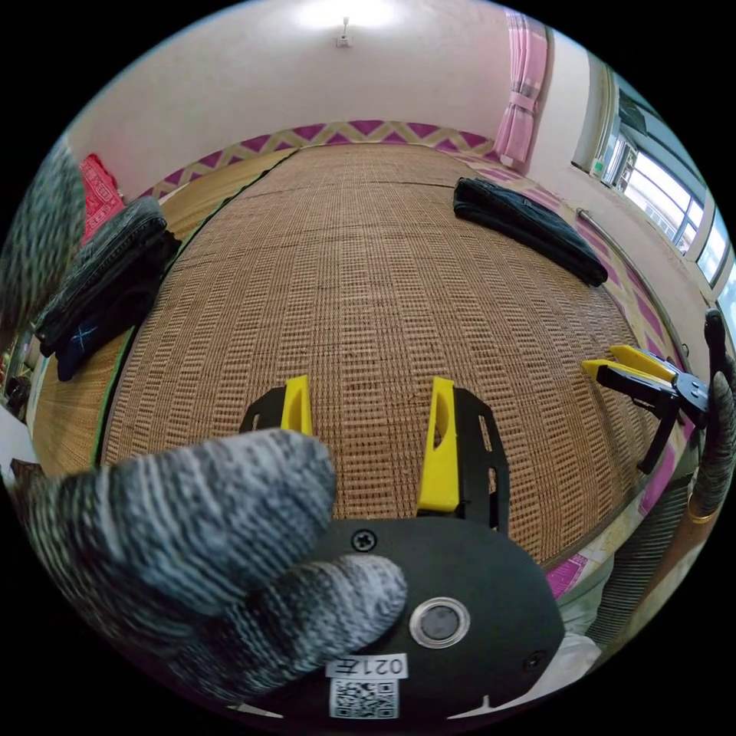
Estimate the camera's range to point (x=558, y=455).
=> roughly 4.4 in
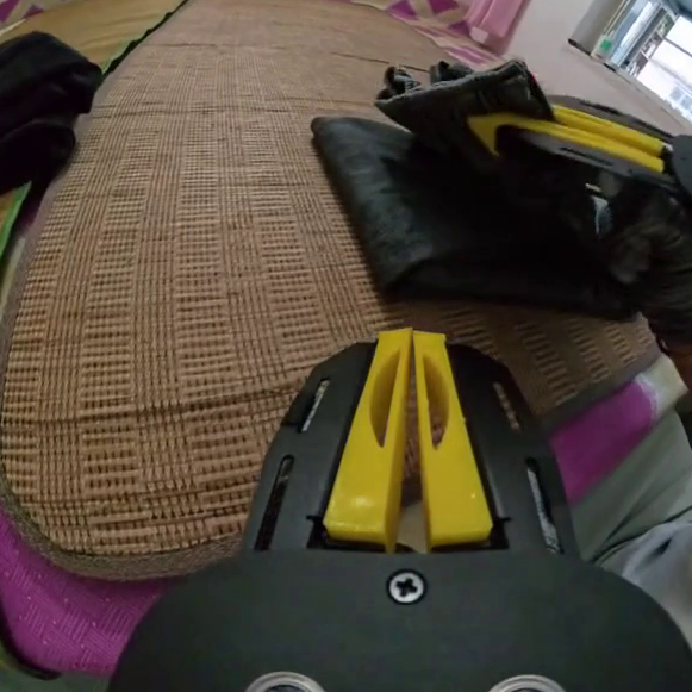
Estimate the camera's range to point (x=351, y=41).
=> roughly 22.7 in
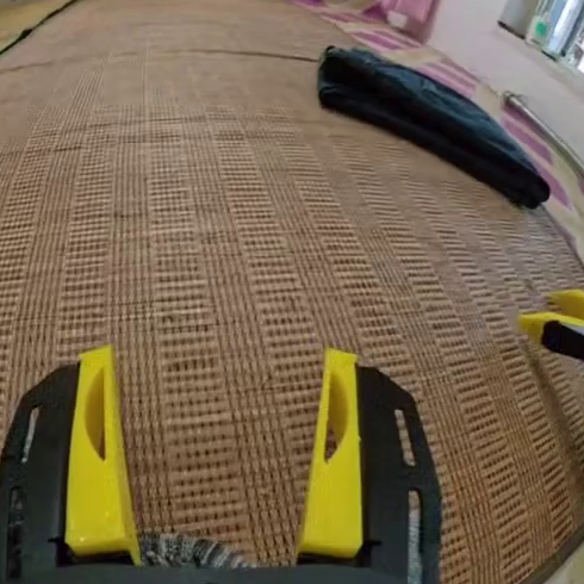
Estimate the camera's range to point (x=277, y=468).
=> roughly 4.6 in
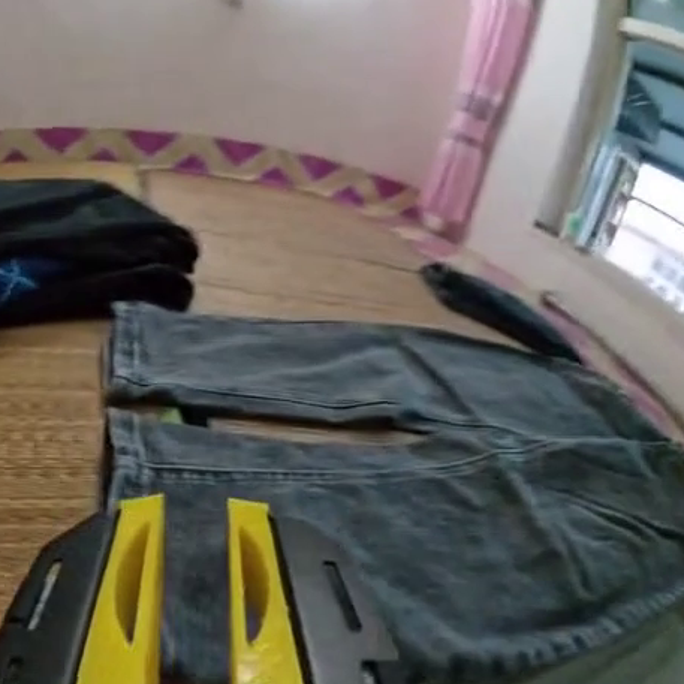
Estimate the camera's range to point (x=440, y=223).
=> roughly 82.9 in
